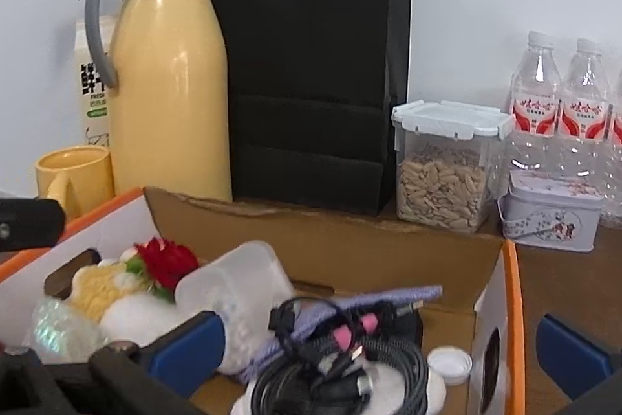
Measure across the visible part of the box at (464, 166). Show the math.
Physical size ≈ 11.9 cm
Opposite edges: (397, 154), (502, 174)
Apparent size = sqrt((502 - 397)^2 + (174 - 154)^2) = 107 px
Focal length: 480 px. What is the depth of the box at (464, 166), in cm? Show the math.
Distance from the camera = focal length * physical size / apparent size = 480 * 11.9 / 107 = 53.4 cm
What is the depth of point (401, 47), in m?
0.54
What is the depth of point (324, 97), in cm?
54.4
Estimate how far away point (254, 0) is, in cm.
53.6
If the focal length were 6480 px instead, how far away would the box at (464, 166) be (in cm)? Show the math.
Distance from the camera = focal length * physical size / apparent size = 6480 * 11.9 / 107 = 720.7 cm
